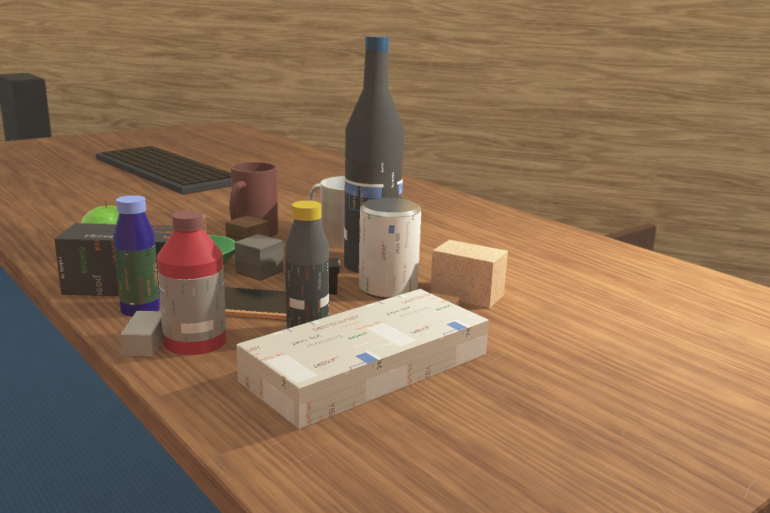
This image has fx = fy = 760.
Can you measure pixel 599,58 to the box at 469,272?
Options: 69.8 centimeters | 476.7 centimeters | 251.3 centimeters | 132.5 centimeters
Answer:
251.3 centimeters
please estimate depth for the bottle at 135,257
Options: 84.0 centimeters | 48.1 centimeters | 146.5 centimeters | 255.6 centimeters
Answer:
84.0 centimeters
How far back from pixel 615,406 is the box at 469,272 along the optical axis?
Options: 20.6 centimeters | 44.5 centimeters
Answer:
20.6 centimeters
Say the depth of the block at 259,256.
Options: 96.4 centimeters | 47.8 centimeters
Answer:
96.4 centimeters
Looking at this photo, what's the depth of pixel 190,188?
Options: 440.0 centimeters | 136.0 centimeters | 244.6 centimeters
Answer:
136.0 centimeters
Depth reading at pixel 208,248?
Options: 76.1 centimeters | 154.9 centimeters
Answer:
76.1 centimeters
